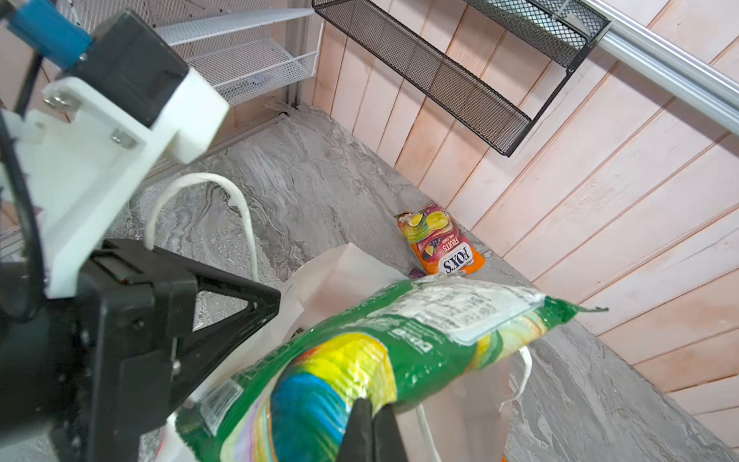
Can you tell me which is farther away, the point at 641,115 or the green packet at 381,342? the point at 641,115
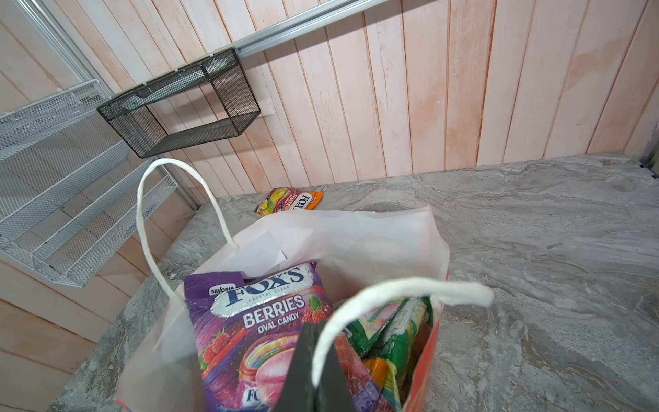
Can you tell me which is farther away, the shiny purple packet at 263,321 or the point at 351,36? the point at 351,36
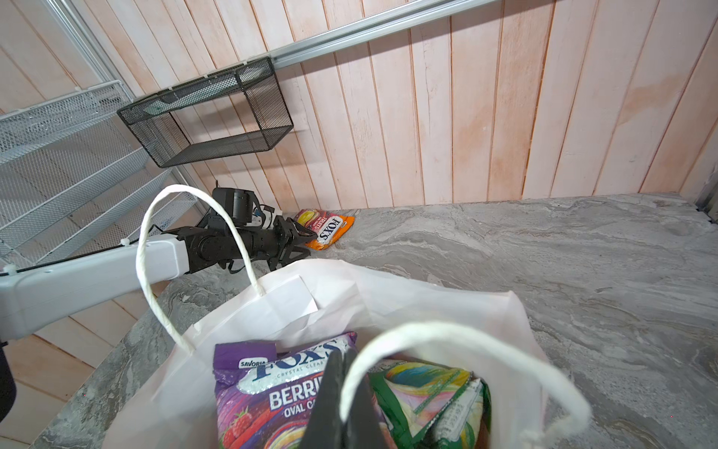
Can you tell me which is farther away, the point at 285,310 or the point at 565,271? the point at 565,271
